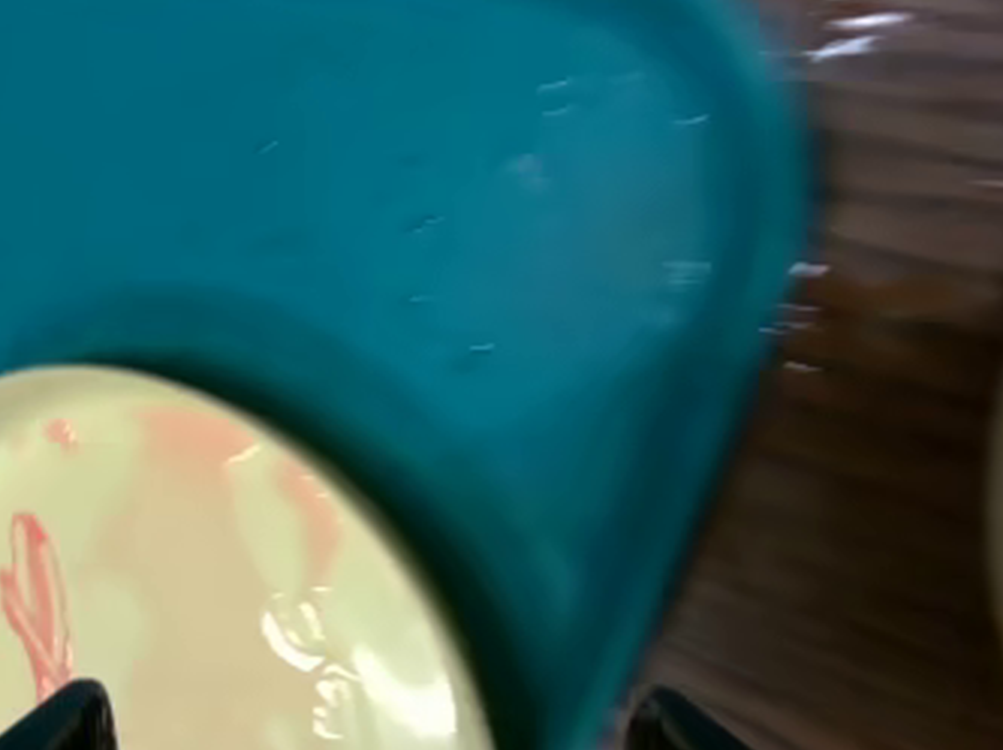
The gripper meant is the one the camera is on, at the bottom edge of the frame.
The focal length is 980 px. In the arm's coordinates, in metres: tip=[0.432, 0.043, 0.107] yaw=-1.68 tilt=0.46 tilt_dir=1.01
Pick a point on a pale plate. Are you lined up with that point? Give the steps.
Pale plate: pixel (115, 543)
Spot straight below the gripper: (596, 438)
Gap right in the picture: about -0.122 m
Gap up in the picture: about -0.045 m
Picture right, in the arm's axes = (cos(yaw), sin(yaw)) = (cos(-1.68), sin(-1.68)) = (-0.109, -0.994)
Picture up, in the arm's axes = (-sin(yaw), cos(yaw)) = (0.994, -0.109)
Move = gap right * picture right + gap up * picture up = -0.122 * (-0.109, -0.994) + (-0.045) * (0.994, -0.109) = (-0.031, 0.126) m
Target = tip + move = (0.432, 0.043) + (-0.031, 0.126) = (0.401, 0.169) m
Length of the move = sqrt((-0.031)^2 + 0.126^2) = 0.130 m
Lined up (within 0.02 m)? 0.130 >= 0.02, so no
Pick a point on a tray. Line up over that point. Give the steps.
Tray: pixel (302, 131)
Spot straight below the gripper: (596, 438)
Gap right in the picture: about -0.066 m
Gap up in the picture: about 0.059 m
Picture right, in the arm's axes = (cos(yaw), sin(yaw)) = (cos(-1.68), sin(-1.68)) = (-0.109, -0.994)
Picture up, in the arm's axes = (-sin(yaw), cos(yaw)) = (0.994, -0.109)
Move = gap right * picture right + gap up * picture up = -0.066 * (-0.109, -0.994) + 0.059 * (0.994, -0.109) = (0.066, 0.059) m
Target = tip + move = (0.432, 0.043) + (0.066, 0.059) = (0.498, 0.102) m
Length of the move = sqrt(0.066^2 + 0.059^2) = 0.089 m
Lined up before moving (within 0.02 m)? 0.089 >= 0.02, so no
